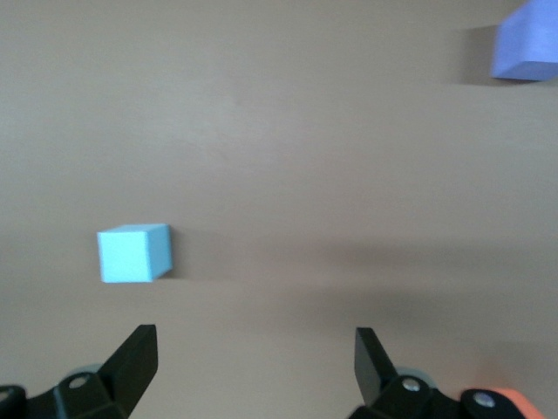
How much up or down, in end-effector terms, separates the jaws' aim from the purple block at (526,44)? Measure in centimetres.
Up by 20.6cm

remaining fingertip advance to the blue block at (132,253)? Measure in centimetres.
23.0cm

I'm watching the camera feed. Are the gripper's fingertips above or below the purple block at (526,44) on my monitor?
Below

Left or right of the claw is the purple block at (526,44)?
Right

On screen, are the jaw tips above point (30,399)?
Yes

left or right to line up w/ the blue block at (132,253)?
Left

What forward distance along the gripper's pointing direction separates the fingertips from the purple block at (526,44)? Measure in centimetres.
19.7cm

